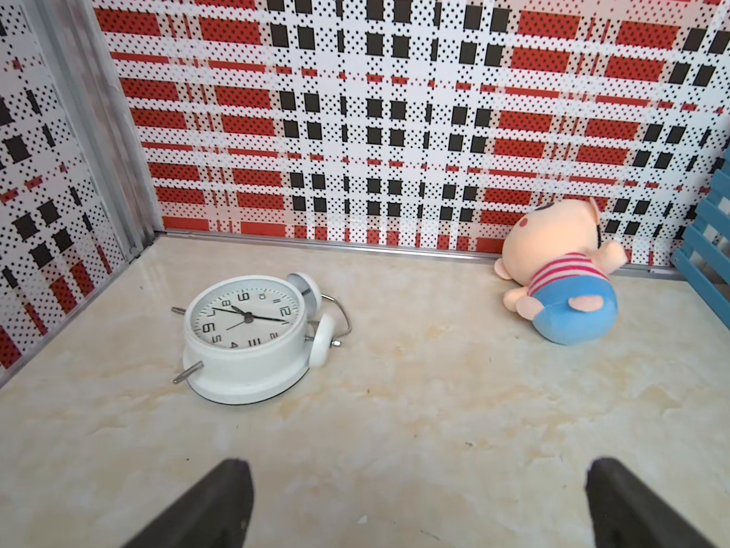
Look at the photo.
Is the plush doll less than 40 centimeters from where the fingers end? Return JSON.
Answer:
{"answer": true}
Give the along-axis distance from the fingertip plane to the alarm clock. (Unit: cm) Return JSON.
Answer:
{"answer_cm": 20.1}
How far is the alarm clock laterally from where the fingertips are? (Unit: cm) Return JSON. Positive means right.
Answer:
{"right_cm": -14.4}
